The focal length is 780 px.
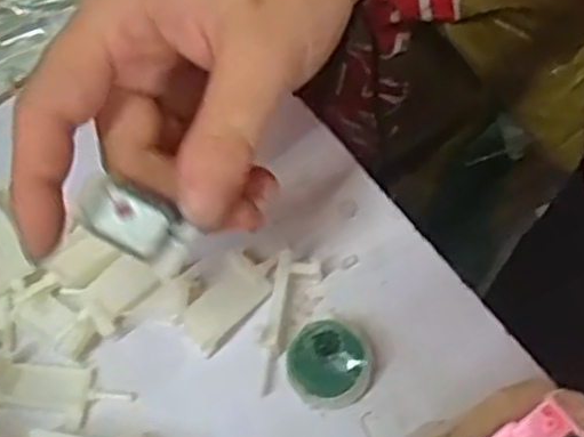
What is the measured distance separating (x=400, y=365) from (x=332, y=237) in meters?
0.064

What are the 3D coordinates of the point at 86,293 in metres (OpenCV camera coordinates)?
(-0.086, 0.032, 0.331)

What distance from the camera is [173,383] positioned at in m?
0.324

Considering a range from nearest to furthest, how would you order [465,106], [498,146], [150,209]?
[150,209] < [465,106] < [498,146]

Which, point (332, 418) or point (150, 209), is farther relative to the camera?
point (332, 418)

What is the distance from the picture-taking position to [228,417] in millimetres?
316

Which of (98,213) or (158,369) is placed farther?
(158,369)

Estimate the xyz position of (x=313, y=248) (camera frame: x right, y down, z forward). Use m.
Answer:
(0.010, 0.013, 0.339)

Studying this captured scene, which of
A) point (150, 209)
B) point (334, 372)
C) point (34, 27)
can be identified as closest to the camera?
point (150, 209)

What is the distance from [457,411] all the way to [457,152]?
2.504 feet

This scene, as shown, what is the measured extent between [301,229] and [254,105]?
4.62 inches

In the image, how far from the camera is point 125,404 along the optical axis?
0.323m

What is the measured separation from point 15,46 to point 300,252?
0.181 m

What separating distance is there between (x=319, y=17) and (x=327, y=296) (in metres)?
0.130

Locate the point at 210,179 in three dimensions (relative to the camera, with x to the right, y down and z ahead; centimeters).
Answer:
(-2.4, -1.2, 23.7)

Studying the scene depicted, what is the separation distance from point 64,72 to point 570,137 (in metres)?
0.495

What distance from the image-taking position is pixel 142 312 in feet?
1.094

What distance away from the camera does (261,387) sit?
12.46 inches

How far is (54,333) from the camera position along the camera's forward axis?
330 millimetres

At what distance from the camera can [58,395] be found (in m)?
0.324

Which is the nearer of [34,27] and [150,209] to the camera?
[150,209]

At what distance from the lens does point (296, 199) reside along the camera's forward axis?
13.85 inches

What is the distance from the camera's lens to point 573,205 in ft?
1.645
